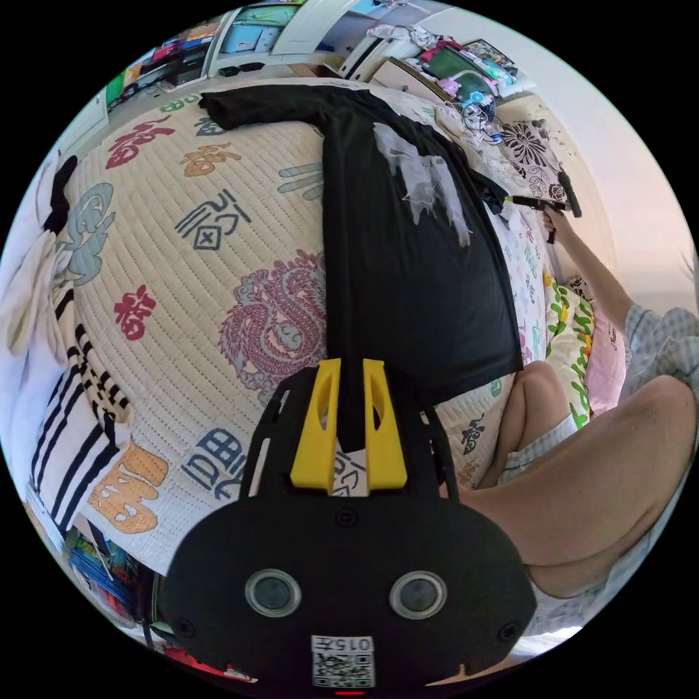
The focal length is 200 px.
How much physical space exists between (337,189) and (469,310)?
0.836ft

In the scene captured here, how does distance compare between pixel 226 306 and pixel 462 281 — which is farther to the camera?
pixel 462 281

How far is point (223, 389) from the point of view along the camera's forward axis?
0.491ft

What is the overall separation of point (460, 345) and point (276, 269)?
262 mm

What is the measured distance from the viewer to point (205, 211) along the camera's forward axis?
0.420 ft

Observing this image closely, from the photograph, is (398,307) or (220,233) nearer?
(220,233)

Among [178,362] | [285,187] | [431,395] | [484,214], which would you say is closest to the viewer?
[178,362]

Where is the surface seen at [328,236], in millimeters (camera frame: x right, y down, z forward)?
(-24, -119, 182)

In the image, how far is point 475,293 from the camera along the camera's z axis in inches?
11.83

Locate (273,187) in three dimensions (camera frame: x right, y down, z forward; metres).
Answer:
(-0.080, -0.170, 0.154)

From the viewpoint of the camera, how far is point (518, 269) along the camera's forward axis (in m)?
0.466

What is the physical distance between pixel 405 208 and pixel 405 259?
0.086 meters

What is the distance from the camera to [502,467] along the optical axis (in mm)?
367

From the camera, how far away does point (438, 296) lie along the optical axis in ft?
0.841

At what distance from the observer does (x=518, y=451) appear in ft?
1.139

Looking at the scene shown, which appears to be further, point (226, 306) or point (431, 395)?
point (431, 395)

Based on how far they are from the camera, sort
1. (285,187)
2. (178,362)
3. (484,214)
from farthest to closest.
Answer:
1. (484,214)
2. (285,187)
3. (178,362)

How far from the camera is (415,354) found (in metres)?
0.238

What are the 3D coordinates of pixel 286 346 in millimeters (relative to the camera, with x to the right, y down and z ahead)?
(-56, -9, 169)

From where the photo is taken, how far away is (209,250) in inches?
5.35

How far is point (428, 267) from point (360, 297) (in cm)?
12.1

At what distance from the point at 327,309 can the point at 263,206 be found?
121 mm

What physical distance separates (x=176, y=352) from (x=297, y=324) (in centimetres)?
10.9
